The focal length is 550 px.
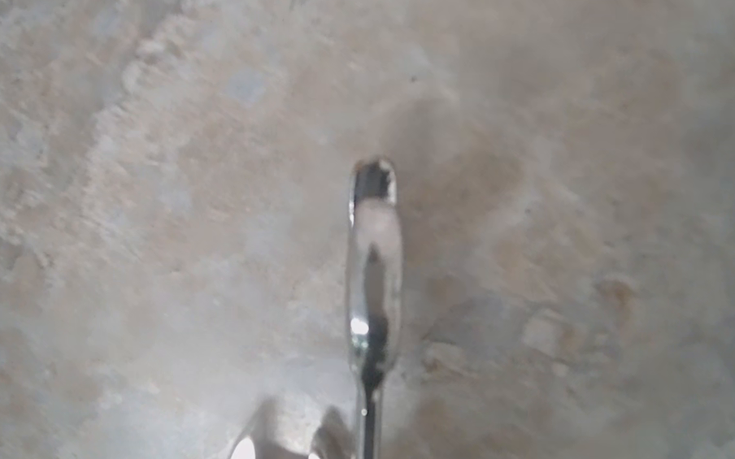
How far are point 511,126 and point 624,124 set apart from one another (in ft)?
0.05

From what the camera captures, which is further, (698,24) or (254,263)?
(254,263)

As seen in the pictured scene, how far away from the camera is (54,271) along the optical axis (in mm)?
108

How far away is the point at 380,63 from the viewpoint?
0.280 ft

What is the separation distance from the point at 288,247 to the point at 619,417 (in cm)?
6.2

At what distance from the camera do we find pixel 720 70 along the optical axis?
0.08 m

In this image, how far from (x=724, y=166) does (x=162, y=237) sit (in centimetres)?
9.2

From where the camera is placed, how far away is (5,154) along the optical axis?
0.10 m

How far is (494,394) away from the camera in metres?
0.09

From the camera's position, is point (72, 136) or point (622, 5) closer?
point (622, 5)

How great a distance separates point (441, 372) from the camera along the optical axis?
9.5 centimetres

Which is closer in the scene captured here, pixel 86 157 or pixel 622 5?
pixel 622 5

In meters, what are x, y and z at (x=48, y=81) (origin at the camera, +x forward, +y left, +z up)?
(0.099, 0.058, 0.025)

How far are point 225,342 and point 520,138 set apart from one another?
63 millimetres

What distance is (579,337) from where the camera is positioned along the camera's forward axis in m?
0.09

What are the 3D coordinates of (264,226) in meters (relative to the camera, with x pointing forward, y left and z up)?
(0.096, 0.018, 0.000)

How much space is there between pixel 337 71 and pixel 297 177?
18 millimetres

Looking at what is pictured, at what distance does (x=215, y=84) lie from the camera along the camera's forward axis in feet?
0.30

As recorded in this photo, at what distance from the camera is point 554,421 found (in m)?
0.09

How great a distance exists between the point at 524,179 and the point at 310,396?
0.173ft

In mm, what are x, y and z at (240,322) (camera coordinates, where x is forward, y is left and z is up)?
(101, 24, -16)
